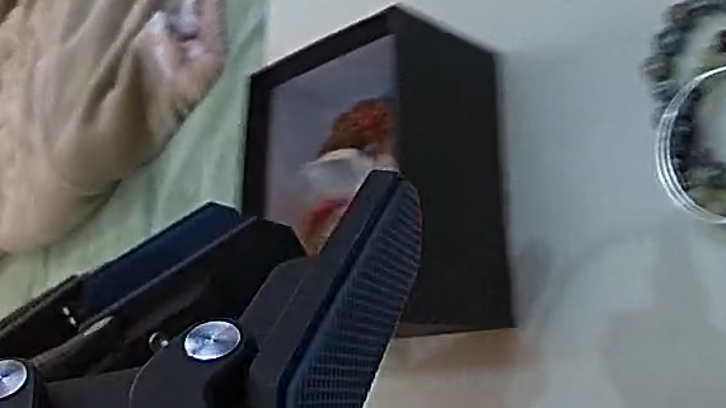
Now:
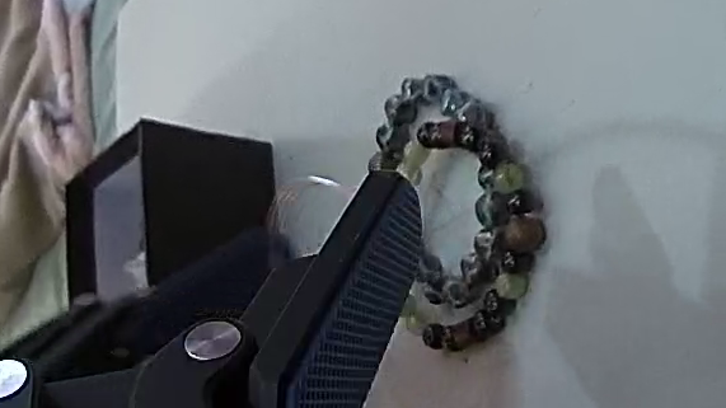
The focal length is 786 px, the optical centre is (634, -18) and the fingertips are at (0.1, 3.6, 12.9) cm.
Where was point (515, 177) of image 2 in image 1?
out of view
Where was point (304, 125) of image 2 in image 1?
[557, 30]
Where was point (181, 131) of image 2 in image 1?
[424, 25]
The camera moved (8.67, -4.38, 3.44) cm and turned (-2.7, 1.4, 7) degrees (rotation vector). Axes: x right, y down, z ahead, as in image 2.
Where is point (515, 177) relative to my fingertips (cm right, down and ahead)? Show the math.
Match in image 1: out of view, so can't triangulate
Estimated depth ≈ 20.3 cm
Right of the camera ≈ -3.2 cm
Down from the camera ≈ 5.2 cm
From the fingertips = (right, down, depth) - fingertips = (-3.2, 5.2, 20.3) - (0.1, 3.6, 12.9) = (-3.3, 1.6, 7.4) cm
Would closing now pinch that exact spot? no
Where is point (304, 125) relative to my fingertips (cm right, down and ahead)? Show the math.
Match in image 1: (557, 30)
Lens distortion: too large to triangulate
Estimated depth ≈ 27.4 cm
Right of the camera ≈ -12.4 cm
Down from the camera ≈ 5.4 cm
From the fingertips = (right, down, depth) - fingertips = (-12.4, 5.4, 27.4) - (0.1, 3.6, 12.9) = (-12.5, 1.8, 14.5) cm
Would closing now pinch that exact spot? no
